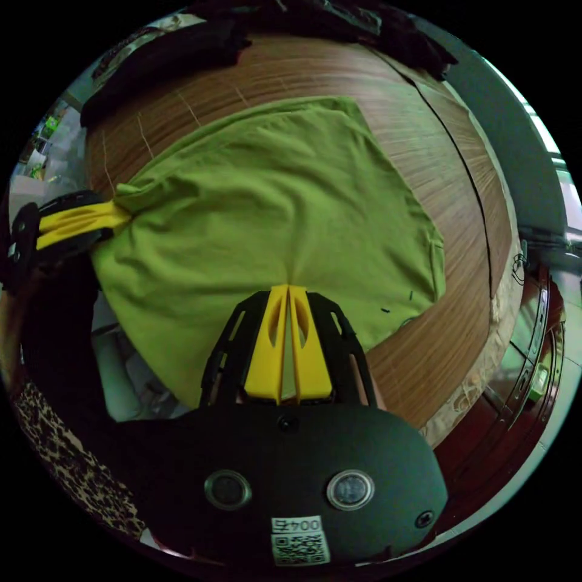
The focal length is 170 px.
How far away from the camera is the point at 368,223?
0.22m

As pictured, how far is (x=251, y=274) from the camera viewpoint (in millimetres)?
201

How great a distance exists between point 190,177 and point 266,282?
0.536 feet

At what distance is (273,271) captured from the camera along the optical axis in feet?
0.68

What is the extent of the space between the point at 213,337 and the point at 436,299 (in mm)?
415

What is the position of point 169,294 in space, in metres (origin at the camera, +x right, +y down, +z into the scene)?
(-0.158, -0.003, 0.182)

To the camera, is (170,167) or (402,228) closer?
(170,167)

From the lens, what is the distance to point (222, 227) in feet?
0.60

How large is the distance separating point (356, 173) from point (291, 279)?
0.612 feet

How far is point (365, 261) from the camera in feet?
0.76

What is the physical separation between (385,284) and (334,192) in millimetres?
158

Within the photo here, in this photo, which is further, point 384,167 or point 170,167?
point 384,167

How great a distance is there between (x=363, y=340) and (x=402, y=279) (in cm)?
12.2

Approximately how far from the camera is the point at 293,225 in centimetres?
20.0

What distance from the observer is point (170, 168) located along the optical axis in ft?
0.46

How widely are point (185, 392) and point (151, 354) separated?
77 millimetres

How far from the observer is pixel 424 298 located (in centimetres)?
27.1

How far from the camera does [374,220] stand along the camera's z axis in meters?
0.22

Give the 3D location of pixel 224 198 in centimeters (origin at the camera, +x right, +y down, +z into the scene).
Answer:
(-8.3, -11.7, 17.2)

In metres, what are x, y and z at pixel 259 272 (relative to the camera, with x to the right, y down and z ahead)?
(-0.042, -0.030, 0.203)
